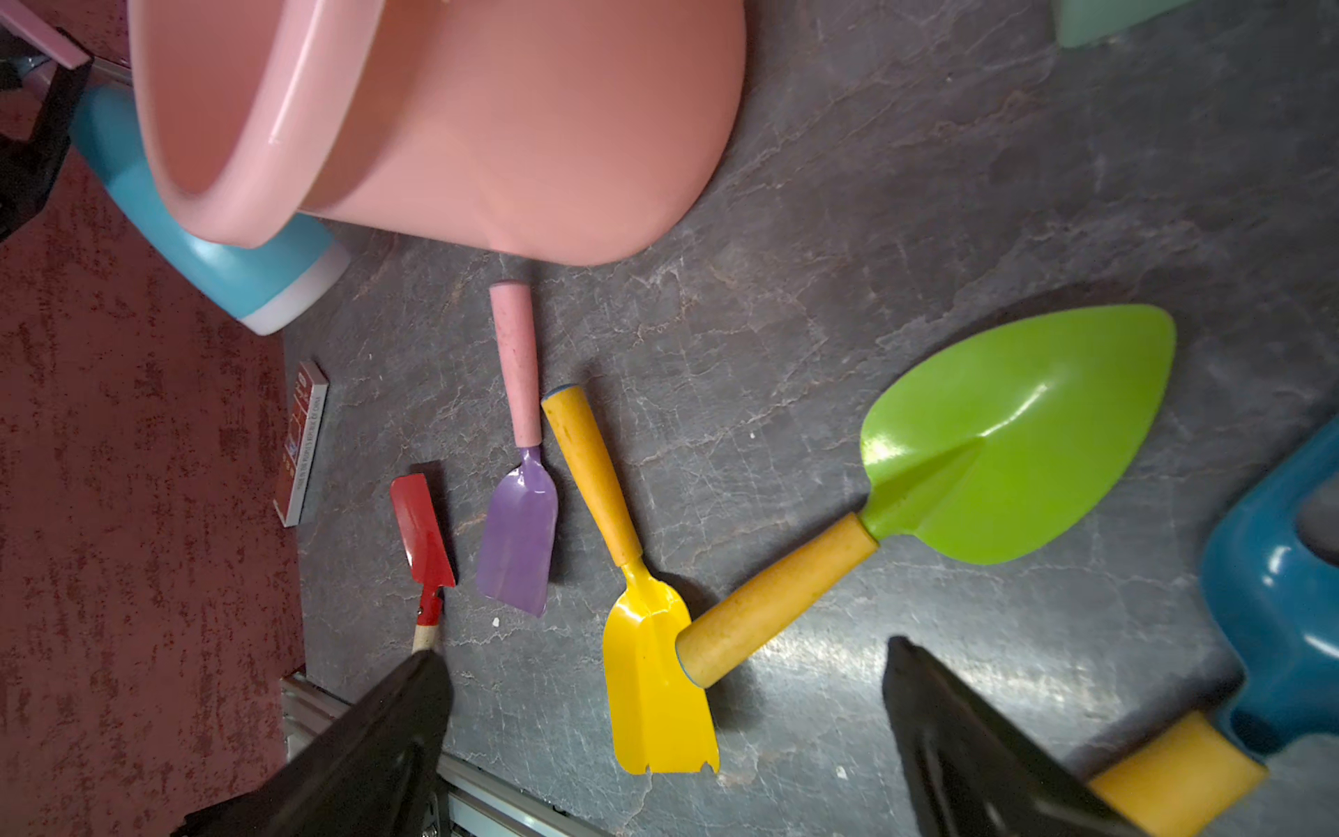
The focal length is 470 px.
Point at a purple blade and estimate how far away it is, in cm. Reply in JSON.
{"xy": [523, 510], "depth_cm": 33.2}
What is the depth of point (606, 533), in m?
0.269
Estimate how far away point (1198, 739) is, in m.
0.142
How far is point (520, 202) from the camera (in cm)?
18.1
